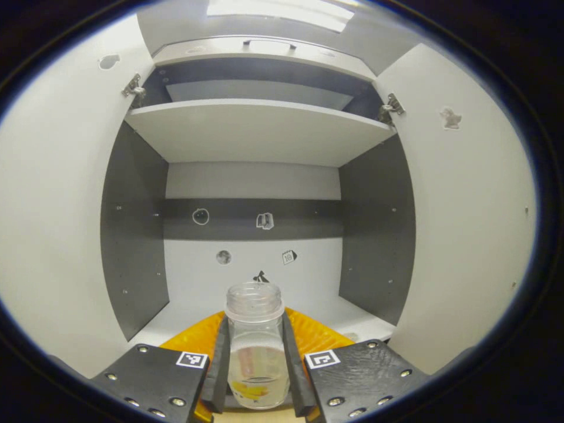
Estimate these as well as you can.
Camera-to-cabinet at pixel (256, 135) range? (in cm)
36.0
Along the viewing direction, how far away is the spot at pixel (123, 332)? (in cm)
16.6
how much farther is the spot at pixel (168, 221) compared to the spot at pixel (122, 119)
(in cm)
27.2
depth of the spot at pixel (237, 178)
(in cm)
50.7
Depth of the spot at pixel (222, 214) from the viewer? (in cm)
48.8
